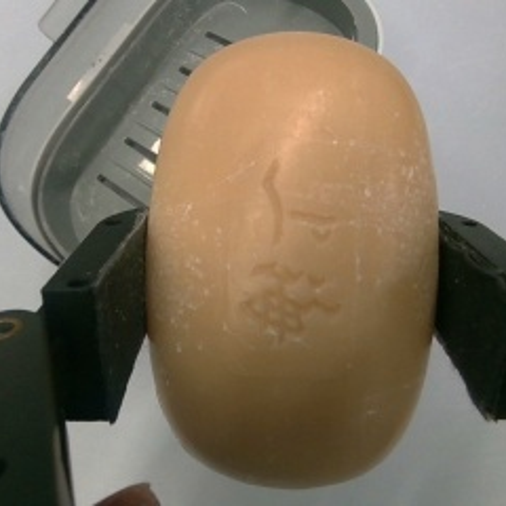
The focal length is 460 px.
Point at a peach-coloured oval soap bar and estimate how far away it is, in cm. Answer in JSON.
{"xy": [292, 258], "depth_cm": 7.3}
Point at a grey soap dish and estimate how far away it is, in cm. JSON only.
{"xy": [81, 127], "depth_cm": 16.2}
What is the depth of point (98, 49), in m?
0.16
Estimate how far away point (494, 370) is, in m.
0.08
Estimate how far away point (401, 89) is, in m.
0.08
